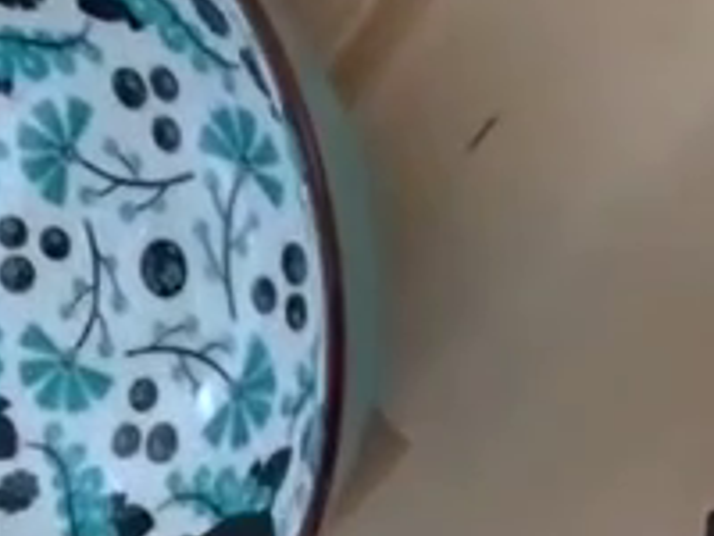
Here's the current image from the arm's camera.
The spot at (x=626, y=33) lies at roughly 15 cm from the camera.
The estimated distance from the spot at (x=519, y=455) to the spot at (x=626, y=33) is 6 cm.
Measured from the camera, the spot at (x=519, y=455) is 16 cm away.
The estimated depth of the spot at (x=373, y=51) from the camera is 17 cm.
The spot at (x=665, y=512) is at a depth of 15 cm.
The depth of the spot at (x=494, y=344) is 17 cm.
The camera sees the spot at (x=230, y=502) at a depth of 16 cm.
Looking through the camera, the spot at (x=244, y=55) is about 16 cm away.
